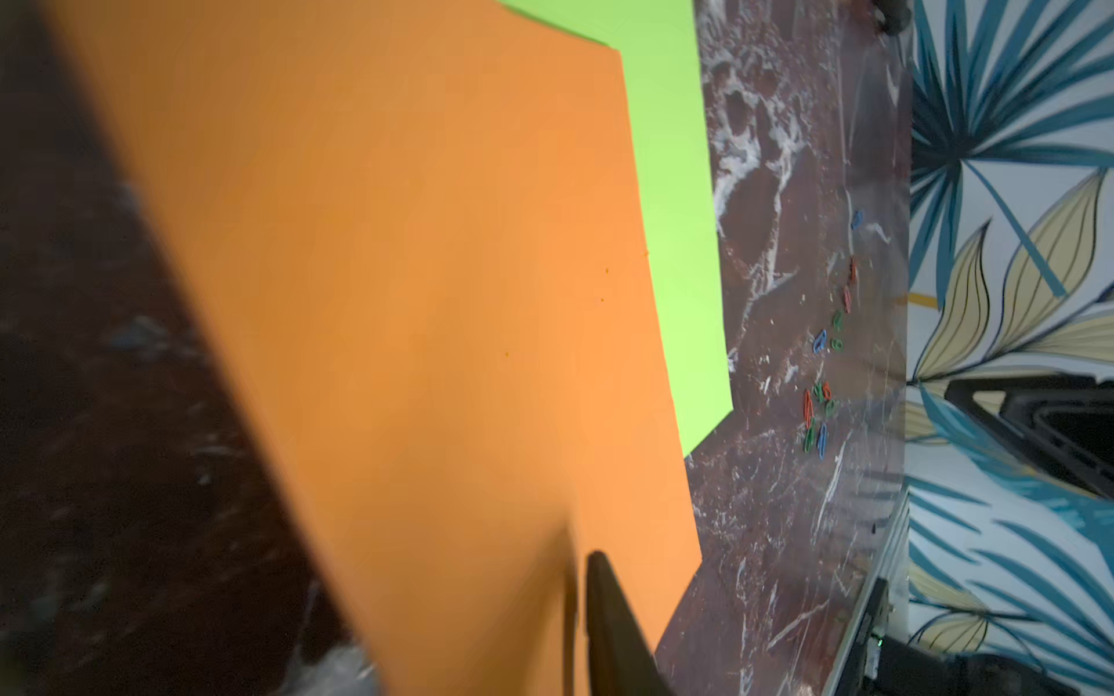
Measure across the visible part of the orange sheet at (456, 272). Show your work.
True size: about 12.9 cm
Edges: (229, 383), (636, 185)
Size in pixels = sqrt((636 - 229)^2 + (383 - 185)^2) = 453 px
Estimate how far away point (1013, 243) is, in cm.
50.0
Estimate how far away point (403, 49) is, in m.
0.083
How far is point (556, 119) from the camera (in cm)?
11.5
